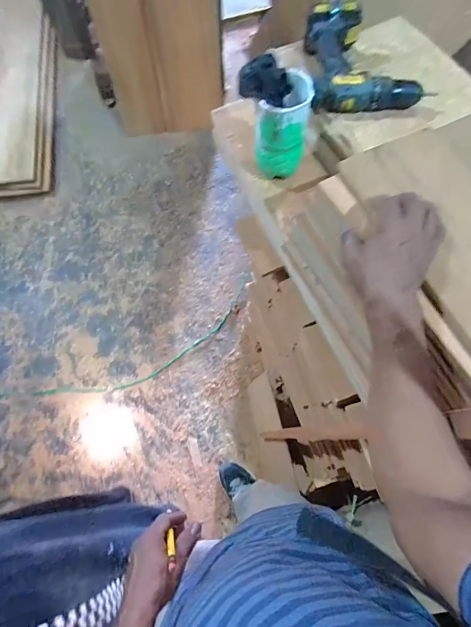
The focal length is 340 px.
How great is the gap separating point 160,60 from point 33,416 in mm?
1511

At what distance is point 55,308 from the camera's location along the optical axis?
1.42 meters

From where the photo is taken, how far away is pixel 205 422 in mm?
1296

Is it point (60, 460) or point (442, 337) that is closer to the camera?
point (442, 337)

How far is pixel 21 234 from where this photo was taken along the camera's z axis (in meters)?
1.50

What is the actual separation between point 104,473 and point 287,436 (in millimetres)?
722

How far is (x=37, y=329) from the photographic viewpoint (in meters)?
1.39

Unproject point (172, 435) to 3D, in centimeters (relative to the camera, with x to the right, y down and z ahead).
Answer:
(-24.2, 46.7, 127.9)

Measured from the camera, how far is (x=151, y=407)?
130.9 cm

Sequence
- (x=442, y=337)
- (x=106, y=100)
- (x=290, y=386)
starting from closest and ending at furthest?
(x=442, y=337) < (x=290, y=386) < (x=106, y=100)

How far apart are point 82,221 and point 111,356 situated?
63.9cm

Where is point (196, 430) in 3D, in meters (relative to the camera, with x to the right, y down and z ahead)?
(-0.150, 0.451, 1.284)

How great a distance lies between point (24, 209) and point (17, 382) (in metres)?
0.77

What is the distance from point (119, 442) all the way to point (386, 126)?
4.164 feet

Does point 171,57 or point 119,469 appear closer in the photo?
point 119,469

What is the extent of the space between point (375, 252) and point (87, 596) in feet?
2.25

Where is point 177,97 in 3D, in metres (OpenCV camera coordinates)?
(-0.255, -0.956, 1.542)

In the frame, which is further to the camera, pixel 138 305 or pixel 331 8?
pixel 138 305

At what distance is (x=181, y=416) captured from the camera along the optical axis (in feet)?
4.26

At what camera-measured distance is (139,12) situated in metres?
1.31

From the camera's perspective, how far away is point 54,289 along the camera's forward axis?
1.45 m

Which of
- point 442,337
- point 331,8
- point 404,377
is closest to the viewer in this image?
point 404,377

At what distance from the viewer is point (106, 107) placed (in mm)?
1662
